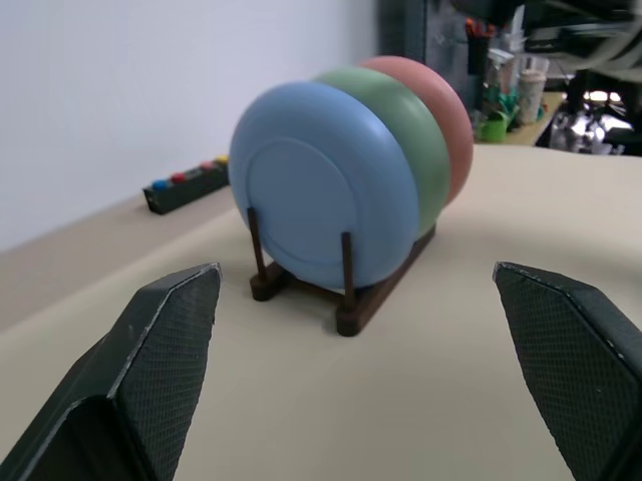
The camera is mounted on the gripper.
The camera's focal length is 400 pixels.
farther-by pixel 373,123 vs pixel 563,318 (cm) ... 21.1
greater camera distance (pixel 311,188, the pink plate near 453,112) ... pink plate near 453,112
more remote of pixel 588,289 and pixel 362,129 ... pixel 362,129
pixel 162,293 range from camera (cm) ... 7.4
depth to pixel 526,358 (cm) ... 8.8
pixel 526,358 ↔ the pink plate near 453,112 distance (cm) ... 34.1
